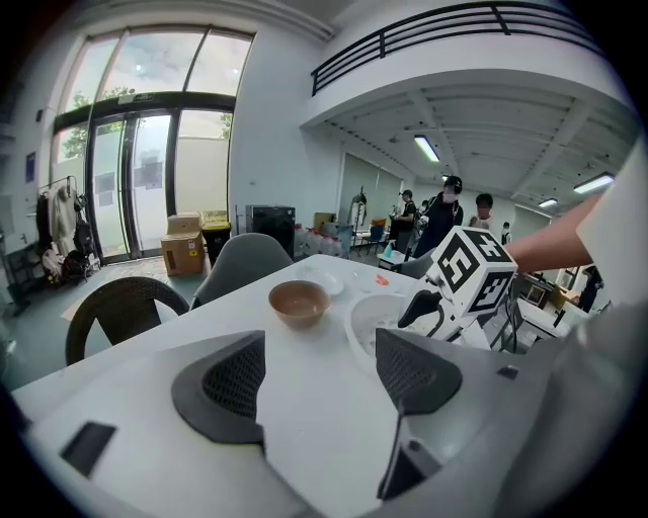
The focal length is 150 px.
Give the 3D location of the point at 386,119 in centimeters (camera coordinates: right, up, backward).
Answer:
(130.0, 285.0, -245.4)

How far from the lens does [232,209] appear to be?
2.64 meters

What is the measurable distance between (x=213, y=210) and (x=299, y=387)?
3.47m

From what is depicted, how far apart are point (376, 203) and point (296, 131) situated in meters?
3.61

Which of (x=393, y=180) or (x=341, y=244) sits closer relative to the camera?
(x=341, y=244)

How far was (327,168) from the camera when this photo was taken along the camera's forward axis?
3.62 m

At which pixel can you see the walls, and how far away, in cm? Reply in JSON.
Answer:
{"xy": [277, 132], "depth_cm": 259.8}

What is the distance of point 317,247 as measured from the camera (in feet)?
10.66

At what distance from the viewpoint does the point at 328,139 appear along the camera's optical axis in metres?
3.32

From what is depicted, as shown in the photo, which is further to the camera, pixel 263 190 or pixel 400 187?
pixel 400 187

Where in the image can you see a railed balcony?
(457, 30)

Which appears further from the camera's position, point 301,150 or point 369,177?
point 369,177

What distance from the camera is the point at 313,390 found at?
0.596 feet

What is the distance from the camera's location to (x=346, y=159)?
386.8 centimetres

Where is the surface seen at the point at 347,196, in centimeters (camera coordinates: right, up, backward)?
(70.9, 176.4, -435.6)

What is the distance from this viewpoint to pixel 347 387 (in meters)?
0.19

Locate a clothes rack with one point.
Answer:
[56, 228]

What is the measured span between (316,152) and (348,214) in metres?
1.92

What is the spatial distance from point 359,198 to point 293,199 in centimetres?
188.7

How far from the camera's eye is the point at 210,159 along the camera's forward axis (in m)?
2.27
